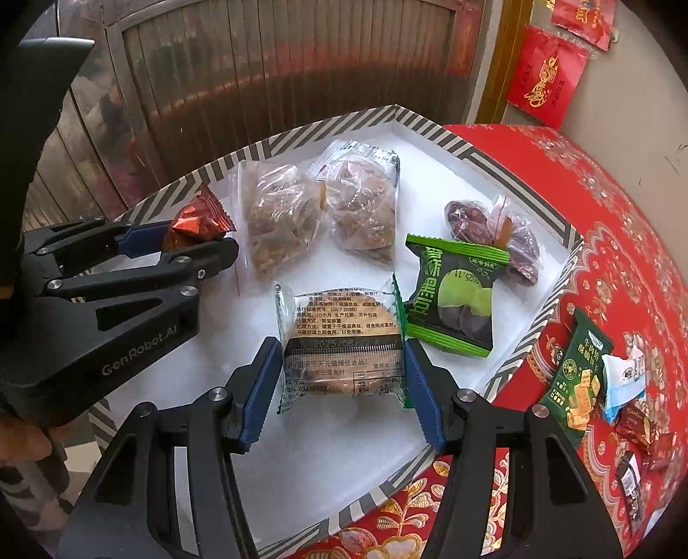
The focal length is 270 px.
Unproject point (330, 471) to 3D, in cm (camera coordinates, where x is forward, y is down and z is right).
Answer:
(10.0, 8.8, -0.5)

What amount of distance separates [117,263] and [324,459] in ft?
0.650

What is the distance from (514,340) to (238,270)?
0.569ft

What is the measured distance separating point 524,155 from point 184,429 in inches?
16.70

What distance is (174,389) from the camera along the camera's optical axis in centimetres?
11.6

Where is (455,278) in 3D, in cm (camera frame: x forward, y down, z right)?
(11.9, -0.2, 5.5)

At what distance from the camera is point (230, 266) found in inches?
5.61

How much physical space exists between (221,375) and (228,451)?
71mm

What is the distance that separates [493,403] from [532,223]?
14.8 centimetres

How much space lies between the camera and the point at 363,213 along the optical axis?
0.149 m

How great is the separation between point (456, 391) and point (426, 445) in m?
0.053

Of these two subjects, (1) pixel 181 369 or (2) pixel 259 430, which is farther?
(1) pixel 181 369

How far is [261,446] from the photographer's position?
10.5 centimetres

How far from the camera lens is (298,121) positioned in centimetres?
40.7

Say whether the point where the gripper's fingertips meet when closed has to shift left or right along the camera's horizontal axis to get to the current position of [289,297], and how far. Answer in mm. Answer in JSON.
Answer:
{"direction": "left", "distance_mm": 26}

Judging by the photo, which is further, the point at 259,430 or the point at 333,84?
the point at 333,84

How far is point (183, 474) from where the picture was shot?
0.092m

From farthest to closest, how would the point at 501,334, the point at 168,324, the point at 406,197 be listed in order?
the point at 406,197
the point at 501,334
the point at 168,324

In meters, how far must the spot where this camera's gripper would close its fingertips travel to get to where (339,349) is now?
0.023

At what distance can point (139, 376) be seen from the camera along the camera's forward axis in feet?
0.384

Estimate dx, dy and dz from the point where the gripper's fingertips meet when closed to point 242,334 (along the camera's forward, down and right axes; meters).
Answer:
(0.006, -0.008, -0.054)

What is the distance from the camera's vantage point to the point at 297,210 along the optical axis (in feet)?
0.463

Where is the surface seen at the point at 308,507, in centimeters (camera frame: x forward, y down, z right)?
(9.0, 10.5, -1.5)

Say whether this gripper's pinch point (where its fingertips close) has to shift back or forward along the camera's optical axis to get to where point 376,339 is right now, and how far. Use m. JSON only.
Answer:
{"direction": "back", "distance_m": 0.019}

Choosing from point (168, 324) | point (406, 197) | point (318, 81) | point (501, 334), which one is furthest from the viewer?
point (318, 81)

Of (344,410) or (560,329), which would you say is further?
(560,329)

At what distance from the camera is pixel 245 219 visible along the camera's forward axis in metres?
0.148
